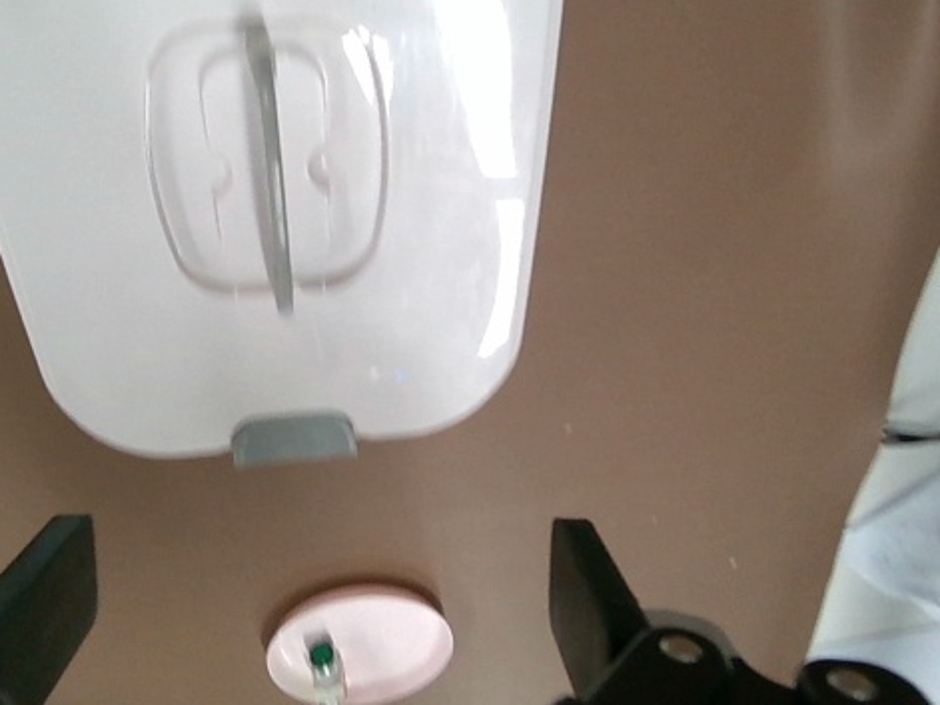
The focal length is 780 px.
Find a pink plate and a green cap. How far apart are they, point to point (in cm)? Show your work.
Pink plate: pixel (396, 642), depth ≈ 77.0 cm
Green cap: pixel (322, 664), depth ≈ 76.6 cm
Offset across the image ≈ 7.6 cm
Depth offset = 77.0 − 76.6 = 0.4 cm
Total distance = √(offset across the image² + depth offset²) = √(7.6² + 0.4²) = 7.6 cm
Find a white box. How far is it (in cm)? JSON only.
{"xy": [26, 80], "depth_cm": 28.9}
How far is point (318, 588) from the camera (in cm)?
72.4
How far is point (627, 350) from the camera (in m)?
0.608
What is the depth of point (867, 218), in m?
0.565
